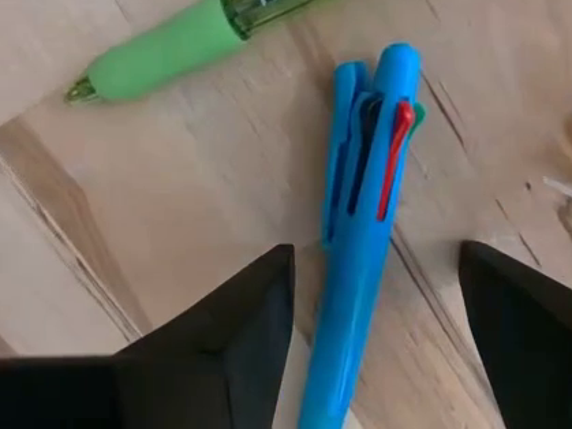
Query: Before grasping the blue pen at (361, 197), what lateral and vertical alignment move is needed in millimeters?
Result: Left: 5 mm / up: 19 mm
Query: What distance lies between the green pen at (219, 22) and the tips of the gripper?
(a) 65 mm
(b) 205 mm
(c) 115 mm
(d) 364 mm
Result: a
